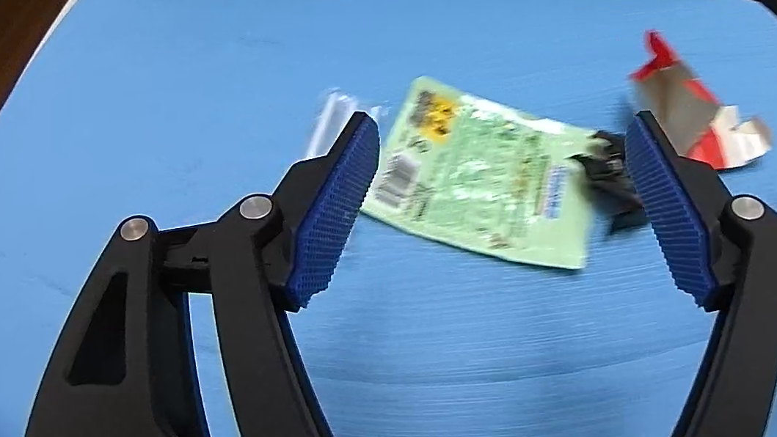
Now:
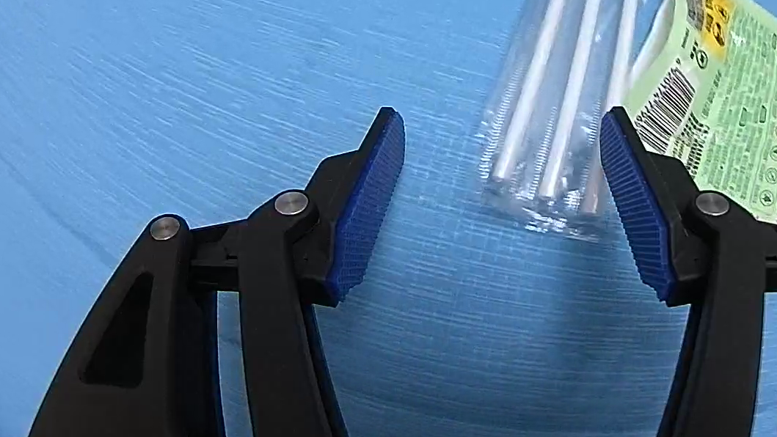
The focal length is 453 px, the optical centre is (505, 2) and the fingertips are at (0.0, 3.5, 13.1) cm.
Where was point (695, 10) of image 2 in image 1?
[418, 115]
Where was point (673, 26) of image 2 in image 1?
[395, 129]
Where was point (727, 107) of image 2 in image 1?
[450, 174]
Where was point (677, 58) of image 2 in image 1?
[399, 148]
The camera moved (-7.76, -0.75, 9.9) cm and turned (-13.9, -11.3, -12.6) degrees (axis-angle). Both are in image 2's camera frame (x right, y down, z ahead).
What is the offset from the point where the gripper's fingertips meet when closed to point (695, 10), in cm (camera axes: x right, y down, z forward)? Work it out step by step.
Match in image 1: (418, 115)
Lens distortion: too large to triangulate
Depth ≈ 16.2 cm
Right of the camera ≈ 7.3 cm
Down from the camera ≈ 0.3 cm
Offset = (right, down, depth) - fingertips = (7.3, 0.3, 16.2) - (0.0, 3.5, 13.1) = (7.3, -3.2, 3.1) cm
Would closing now pinch that exact spot? no
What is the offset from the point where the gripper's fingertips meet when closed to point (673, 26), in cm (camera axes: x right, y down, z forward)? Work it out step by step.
Match in image 1: (395, 129)
Lens distortion: too large to triangulate
Depth ≈ 15.3 cm
Right of the camera ≈ 6.0 cm
Down from the camera ≈ 0.8 cm
Offset = (right, down, depth) - fingertips = (6.0, 0.8, 15.3) - (0.0, 3.5, 13.1) = (6.0, -2.7, 2.2) cm
Would closing now pinch that exact spot? no
